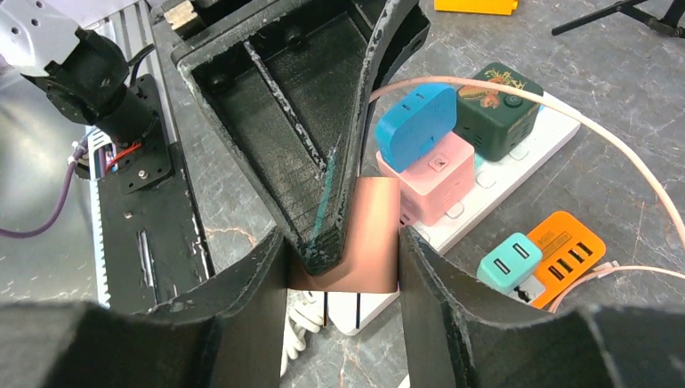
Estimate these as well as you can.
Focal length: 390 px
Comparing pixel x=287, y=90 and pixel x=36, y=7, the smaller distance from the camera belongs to pixel x=287, y=90.
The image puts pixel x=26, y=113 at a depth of 24 in.
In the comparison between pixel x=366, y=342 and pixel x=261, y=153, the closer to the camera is pixel x=261, y=153.
